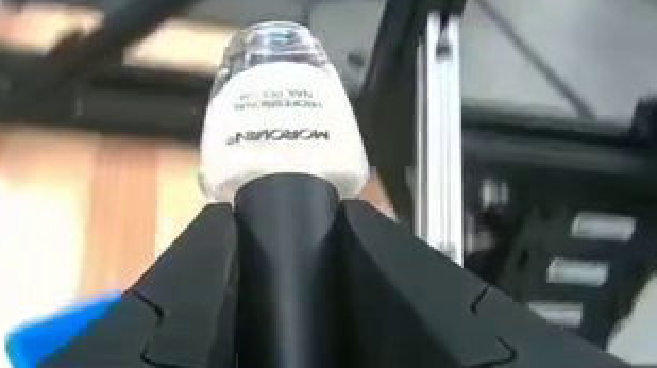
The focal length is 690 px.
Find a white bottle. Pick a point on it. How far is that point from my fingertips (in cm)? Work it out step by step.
Where the fingertips would meet: pixel (291, 233), depth ≈ 11.0 cm
White bottle: pixel (281, 128), depth ≈ 11.1 cm
Forward = object depth − fingertip depth = 11.1 − 11.0 = 0.1 cm
Right of the fingertips ≈ -0.1 cm
Down from the fingertips ≈ -1.7 cm
Total distance = √(forward² + right² + down²) = √(0.1² + (-0.1)² + (-1.7)²) = 1.7 cm
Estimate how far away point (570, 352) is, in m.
0.06
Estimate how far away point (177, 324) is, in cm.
6.6
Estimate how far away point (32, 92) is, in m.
0.42
